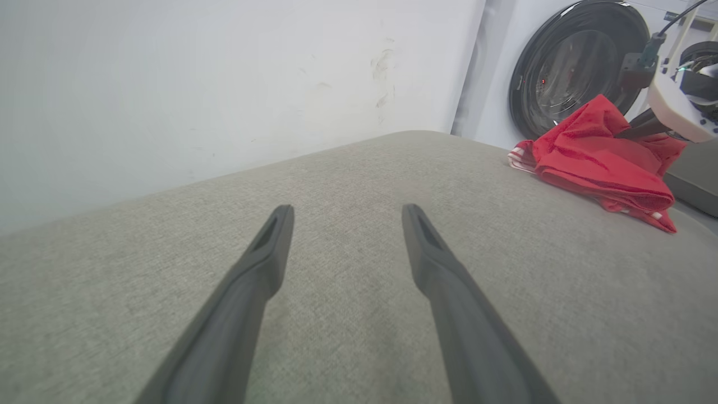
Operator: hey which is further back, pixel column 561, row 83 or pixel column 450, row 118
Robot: pixel column 450, row 118
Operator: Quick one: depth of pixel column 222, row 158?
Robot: 46.4 cm
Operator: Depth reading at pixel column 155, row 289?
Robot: 15.0 cm
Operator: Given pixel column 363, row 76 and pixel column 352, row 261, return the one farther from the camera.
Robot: pixel column 363, row 76
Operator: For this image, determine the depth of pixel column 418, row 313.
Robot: 15.2 cm
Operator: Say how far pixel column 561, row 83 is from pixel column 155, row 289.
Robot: 105.4 cm
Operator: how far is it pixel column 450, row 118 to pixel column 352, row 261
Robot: 96.7 cm
